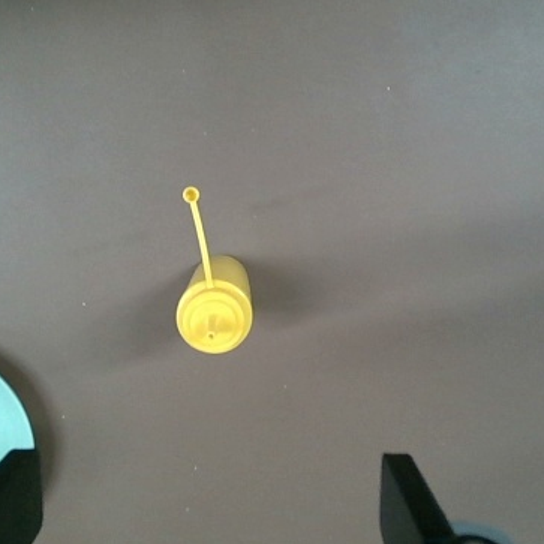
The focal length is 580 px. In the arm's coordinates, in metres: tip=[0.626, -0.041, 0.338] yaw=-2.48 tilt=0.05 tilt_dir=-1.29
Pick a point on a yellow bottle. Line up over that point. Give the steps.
Yellow bottle: pixel (215, 312)
Going straight down, the gripper lands at: (227, 331)
Gap right in the image ≈ -0.007 m
Gap up in the image ≈ 0.012 m
Image right, in the arm's axes = (cos(yaw), sin(yaw)) = (cos(-2.48), sin(-2.48)) = (-0.789, -0.614)
Image up, in the arm's axes = (-sin(yaw), cos(yaw)) = (0.614, -0.789)
Move = gap right × image right + gap up × image up = -0.007 × (-0.789, -0.614) + 0.012 × (0.614, -0.789) = (0.013, -0.005) m
Goal = tip + move = (0.626, -0.041) + (0.013, -0.005) = (0.639, -0.046) m
Distance to move = √(0.013² + (-0.005)²) = 0.014 m
Already lined up (within 0.02 m)? 0.014 < 0.02, so yes
